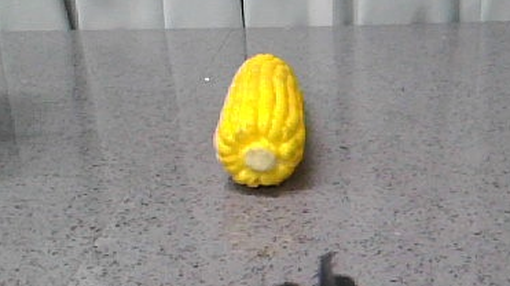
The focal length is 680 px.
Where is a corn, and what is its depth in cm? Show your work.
Location: (259, 132)
Edges: (219, 120), (303, 120)
Size in the image = 303 - 219 = 84 px
True size ≈ 4.8 cm
Depth = focal length · true size / size in the image = 680 · 4.8 / 84 = 38.9 cm
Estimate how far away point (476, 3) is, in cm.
75.7
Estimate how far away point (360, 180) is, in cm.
39.1
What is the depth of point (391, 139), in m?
0.45
